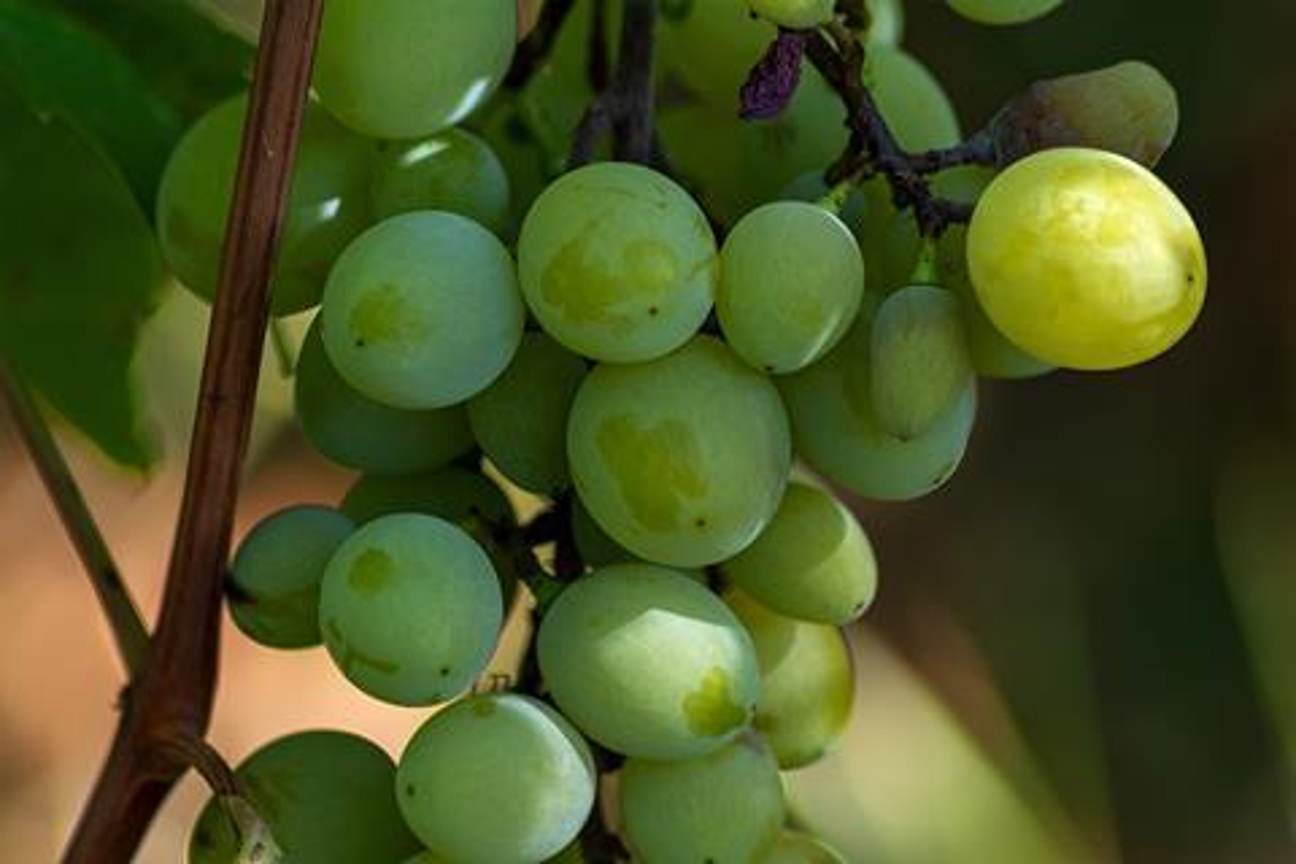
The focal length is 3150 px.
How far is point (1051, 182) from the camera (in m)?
0.22
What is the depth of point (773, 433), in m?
0.23
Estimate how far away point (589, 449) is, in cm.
23.3
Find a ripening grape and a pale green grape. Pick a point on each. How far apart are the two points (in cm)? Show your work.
Ripening grape: pixel (1086, 260), depth ≈ 22.1 cm
Pale green grape: pixel (681, 454), depth ≈ 22.9 cm
Gap in the image plane ≈ 3.1 cm
Depth gap = 22.9 - 22.1 = 0.8 cm
Distance = √(gap in the image plane² + depth gap²) = √(3.1² + 0.8²) = 3.2 cm
